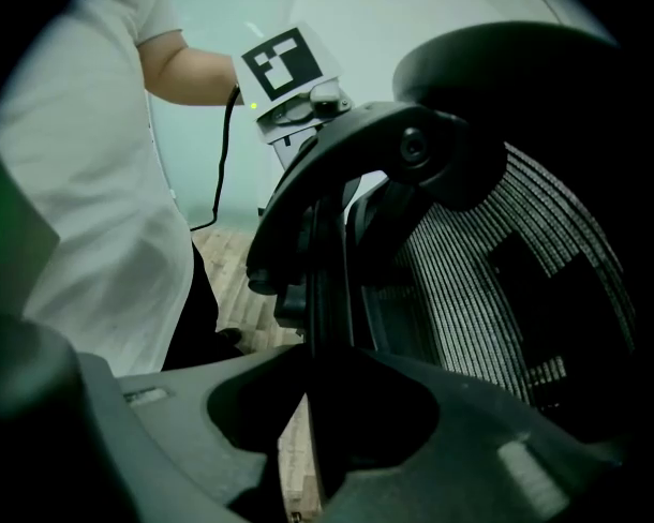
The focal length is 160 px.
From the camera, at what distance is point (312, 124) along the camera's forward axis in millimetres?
135

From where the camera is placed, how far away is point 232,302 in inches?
46.04

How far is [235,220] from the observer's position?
1.50m

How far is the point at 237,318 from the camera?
1.12 meters

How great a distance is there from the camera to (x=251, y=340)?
1.06 metres
